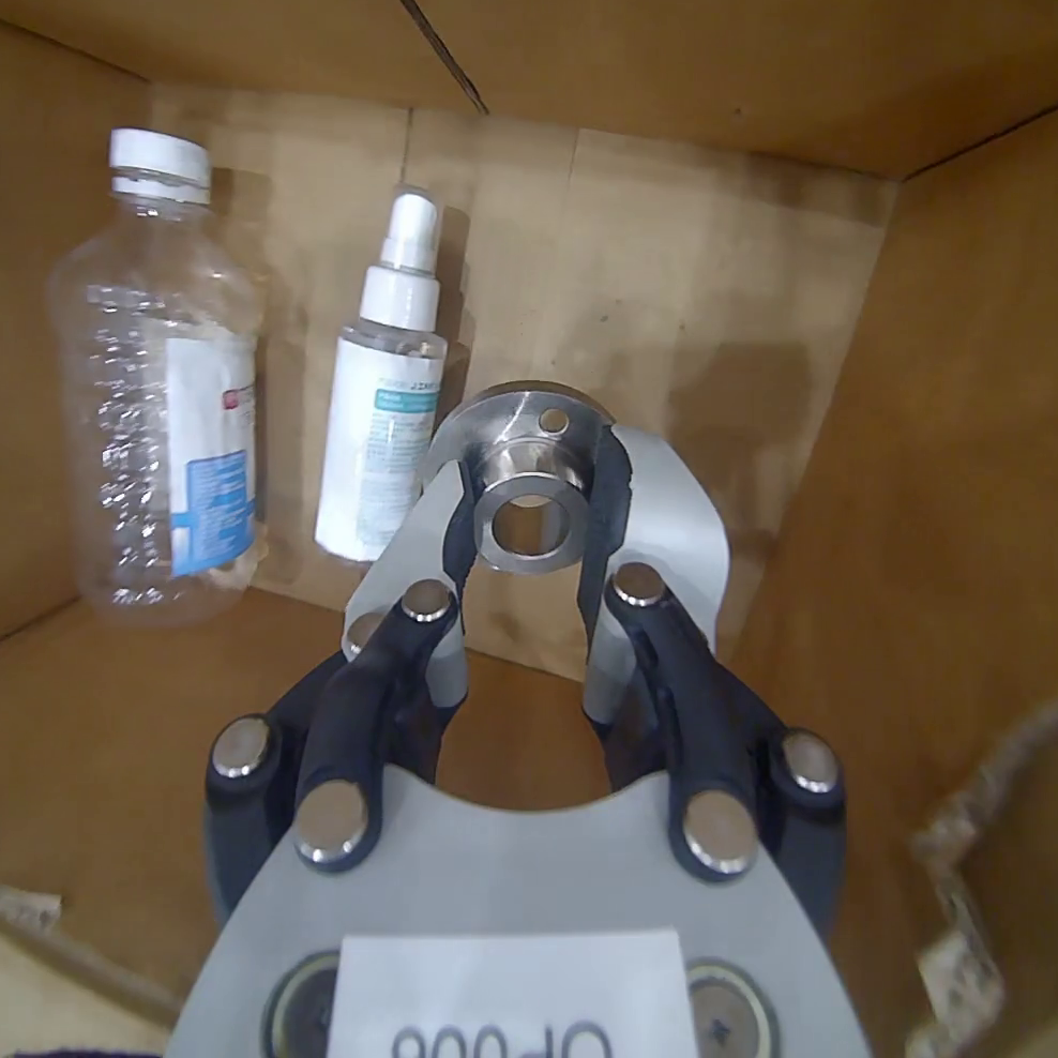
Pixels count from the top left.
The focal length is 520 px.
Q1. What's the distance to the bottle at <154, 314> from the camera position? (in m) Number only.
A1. 0.181

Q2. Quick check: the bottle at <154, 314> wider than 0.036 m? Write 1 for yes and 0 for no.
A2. 1

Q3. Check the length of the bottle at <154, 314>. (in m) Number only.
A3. 0.184

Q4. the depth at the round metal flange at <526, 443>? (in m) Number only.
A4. 0.123

